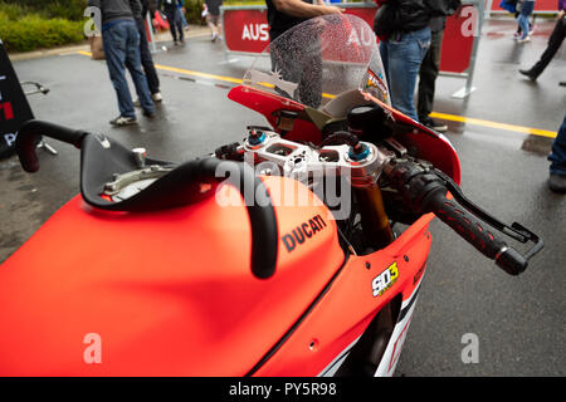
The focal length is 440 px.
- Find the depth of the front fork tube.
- 3.5 feet.
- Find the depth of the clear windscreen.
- 4.0 feet.
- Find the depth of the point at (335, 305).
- 2.8 feet.
